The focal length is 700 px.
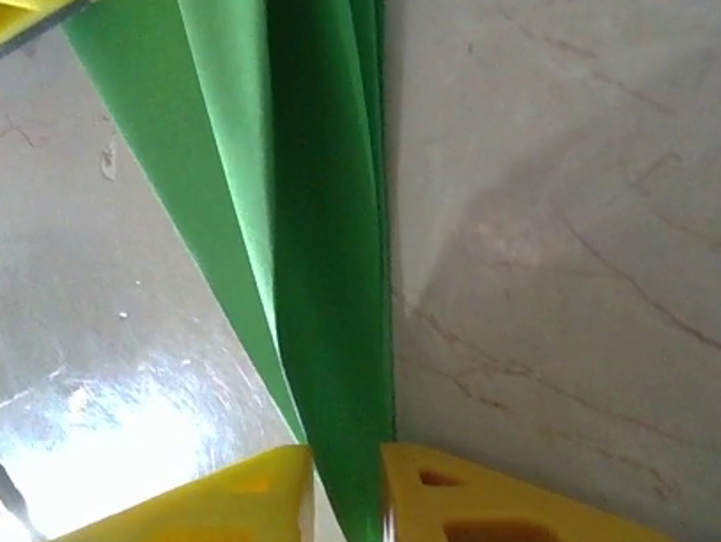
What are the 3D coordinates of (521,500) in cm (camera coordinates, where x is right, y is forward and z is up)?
(1.7, 7.6, -2.4)

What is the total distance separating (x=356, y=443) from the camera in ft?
0.315

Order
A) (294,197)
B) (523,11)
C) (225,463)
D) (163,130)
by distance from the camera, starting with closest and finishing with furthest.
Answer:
(523,11) < (294,197) < (163,130) < (225,463)

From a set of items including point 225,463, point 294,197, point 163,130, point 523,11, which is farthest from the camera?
point 225,463

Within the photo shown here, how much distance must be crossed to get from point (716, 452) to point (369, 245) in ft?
0.138

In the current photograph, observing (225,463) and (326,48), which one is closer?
(326,48)

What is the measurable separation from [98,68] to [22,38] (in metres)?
0.015

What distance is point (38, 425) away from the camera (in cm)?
21.7

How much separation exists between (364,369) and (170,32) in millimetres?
58

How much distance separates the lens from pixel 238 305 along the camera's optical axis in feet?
0.364

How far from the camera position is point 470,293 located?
0.265 feet

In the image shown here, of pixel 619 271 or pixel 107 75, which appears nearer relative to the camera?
pixel 619 271

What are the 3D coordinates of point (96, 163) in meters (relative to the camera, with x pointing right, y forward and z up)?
(-0.053, 0.137, 0.022)

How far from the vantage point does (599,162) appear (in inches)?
2.56

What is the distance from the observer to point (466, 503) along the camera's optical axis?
2.95 inches

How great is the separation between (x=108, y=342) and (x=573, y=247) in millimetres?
120

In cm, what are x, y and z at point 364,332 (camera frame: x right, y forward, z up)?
(0.0, 9.1, -0.8)

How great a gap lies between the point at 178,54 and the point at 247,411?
2.44 inches

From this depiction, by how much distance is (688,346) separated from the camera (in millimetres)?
65

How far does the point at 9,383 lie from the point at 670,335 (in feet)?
0.716

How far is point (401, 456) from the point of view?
86 millimetres

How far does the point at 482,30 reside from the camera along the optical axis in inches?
2.72

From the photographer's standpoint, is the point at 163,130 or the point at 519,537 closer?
the point at 519,537
